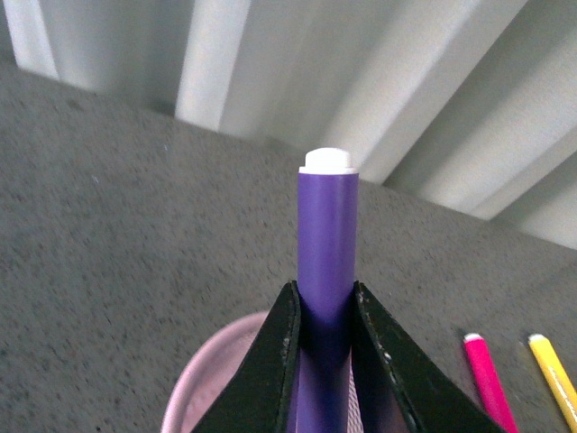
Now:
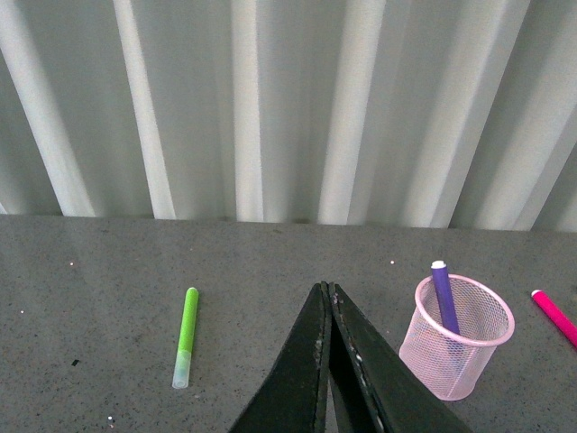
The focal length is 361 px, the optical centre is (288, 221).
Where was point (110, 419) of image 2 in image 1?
out of view
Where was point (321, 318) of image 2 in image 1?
on the gripper
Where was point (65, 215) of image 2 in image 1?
out of view
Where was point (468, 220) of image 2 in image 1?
[414, 182]
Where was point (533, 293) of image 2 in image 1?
[468, 338]
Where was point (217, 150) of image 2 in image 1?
out of view
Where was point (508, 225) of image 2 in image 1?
[465, 205]
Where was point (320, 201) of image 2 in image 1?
[182, 76]
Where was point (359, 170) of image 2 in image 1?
[255, 32]
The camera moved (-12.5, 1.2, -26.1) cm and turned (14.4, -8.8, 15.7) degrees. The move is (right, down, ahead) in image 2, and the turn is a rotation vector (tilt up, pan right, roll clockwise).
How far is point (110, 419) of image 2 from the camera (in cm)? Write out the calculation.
Match in image 1: out of view, so can't triangulate
Depth by eye ≈ 32.8 cm
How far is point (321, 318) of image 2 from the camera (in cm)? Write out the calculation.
Match in image 1: it moves with the camera, so can't triangulate
Depth by eye ≈ 8.1 cm
